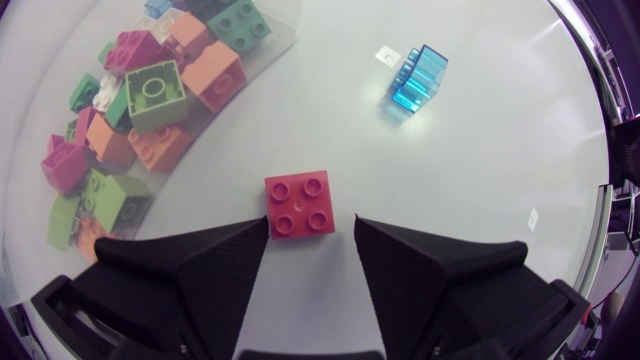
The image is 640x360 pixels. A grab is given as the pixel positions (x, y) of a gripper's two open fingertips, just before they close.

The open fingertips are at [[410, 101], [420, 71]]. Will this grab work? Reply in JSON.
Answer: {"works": false, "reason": "too_narrow"}

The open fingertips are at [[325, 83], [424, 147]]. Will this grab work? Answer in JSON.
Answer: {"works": false, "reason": "misses"}

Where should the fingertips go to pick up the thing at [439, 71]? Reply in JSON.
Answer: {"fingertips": [[380, 65], [440, 102]]}

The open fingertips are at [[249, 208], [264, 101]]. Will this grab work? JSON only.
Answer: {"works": false, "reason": "slips"}

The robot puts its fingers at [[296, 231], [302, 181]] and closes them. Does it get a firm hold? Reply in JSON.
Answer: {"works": false, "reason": "too_narrow"}

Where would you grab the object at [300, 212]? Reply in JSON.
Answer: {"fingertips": [[252, 210], [347, 198]]}

